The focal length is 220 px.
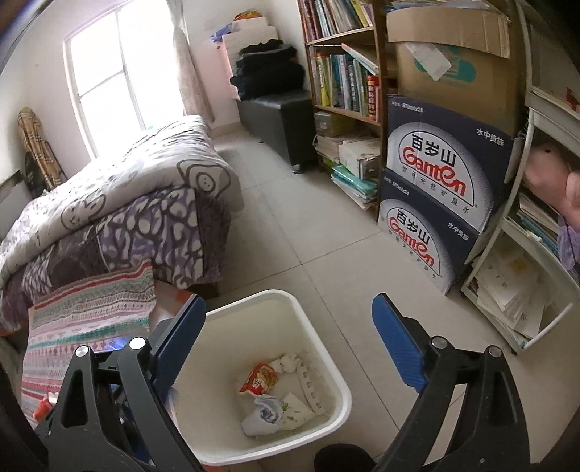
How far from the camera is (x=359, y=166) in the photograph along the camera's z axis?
2.351ft

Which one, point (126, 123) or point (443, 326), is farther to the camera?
point (126, 123)

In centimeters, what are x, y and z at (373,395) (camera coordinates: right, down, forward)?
(19.1, 36.1, 39.0)

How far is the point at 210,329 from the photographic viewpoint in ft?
1.039

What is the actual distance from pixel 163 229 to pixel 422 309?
680 mm

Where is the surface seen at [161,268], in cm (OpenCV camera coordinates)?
(-27.9, 6.8, 42.4)

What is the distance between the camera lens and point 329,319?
21.99 inches

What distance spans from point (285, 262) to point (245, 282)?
0.475ft

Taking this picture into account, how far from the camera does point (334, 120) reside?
85.1 centimetres

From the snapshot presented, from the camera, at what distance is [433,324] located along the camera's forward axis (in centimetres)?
47.9

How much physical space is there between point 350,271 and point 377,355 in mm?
275

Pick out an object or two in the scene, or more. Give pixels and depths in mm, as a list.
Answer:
- crumpled white tissue (288, 363): 450 mm
- red snack wrapper (258, 379): 402 mm
- wooden bookshelf (344, 72): 666 mm
- tiled floor (308, 236): 806 mm
- folded printed paper wrapper (296, 411): 355 mm
- white notched plastic strip (310, 386): 418 mm

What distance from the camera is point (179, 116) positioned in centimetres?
193.8

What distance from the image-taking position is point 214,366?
35.6cm

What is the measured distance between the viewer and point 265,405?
354 millimetres

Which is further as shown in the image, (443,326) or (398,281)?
(398,281)

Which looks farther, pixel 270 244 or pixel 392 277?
pixel 270 244

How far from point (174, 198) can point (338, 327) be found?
1.671 ft
